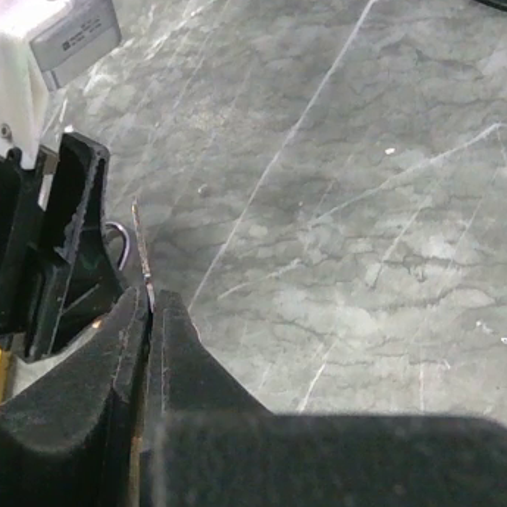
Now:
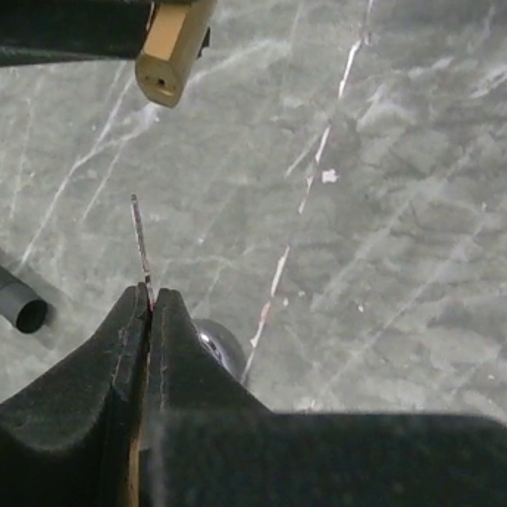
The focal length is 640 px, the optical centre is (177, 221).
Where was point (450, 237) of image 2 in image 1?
[140, 148]
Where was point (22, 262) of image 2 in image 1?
out of view
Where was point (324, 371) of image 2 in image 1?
hidden
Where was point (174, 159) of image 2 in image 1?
out of view
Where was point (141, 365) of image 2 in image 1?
on the gripper
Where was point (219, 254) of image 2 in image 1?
hidden
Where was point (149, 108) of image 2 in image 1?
out of view
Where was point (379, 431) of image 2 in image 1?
on the gripper
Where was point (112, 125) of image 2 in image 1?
out of view
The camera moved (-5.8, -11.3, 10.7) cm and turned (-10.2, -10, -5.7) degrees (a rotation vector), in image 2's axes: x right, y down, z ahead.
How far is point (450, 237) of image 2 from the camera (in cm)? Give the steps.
Same point in image 1: (140, 148)
Lens distortion: small
Corrected for the turn = (140, 148) rotated by (10.2, 10, 5.7) degrees = (267, 30)
Shift in y = 30 − 237 = -207 px
Pixels from centre = 30 − 221 = -191 px
Depth = (focal length × move down − pixels from centre × move ahead) ÷ shift = (640 × (-11.3) − (-191) × 10.7) ÷ (-207) = (-7232 − (-2043.7)) ÷ (-207) = -5188.3 ÷ (-207) = 25.1 cm
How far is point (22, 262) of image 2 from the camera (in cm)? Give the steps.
Same point in image 1: out of view, so can't triangulate
Depth by eye ≈ 42.3 cm
